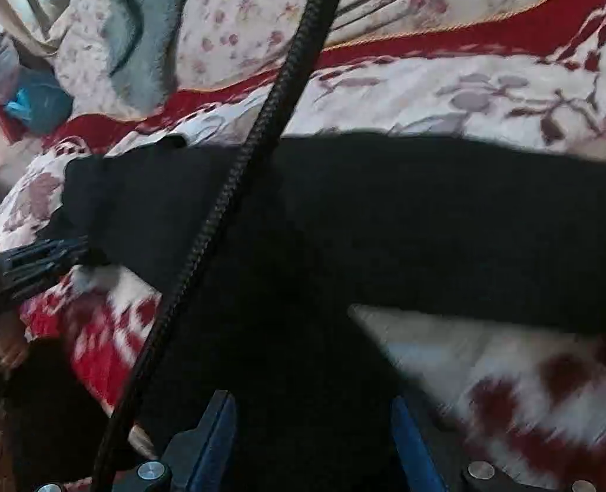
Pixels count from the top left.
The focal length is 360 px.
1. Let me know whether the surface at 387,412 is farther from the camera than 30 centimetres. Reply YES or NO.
NO
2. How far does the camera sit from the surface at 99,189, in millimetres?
371 millimetres
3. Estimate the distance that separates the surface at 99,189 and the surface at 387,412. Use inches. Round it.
15 inches
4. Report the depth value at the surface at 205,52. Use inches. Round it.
23 inches
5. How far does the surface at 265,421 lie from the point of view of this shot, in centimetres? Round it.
15 centimetres
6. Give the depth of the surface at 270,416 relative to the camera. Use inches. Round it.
6 inches
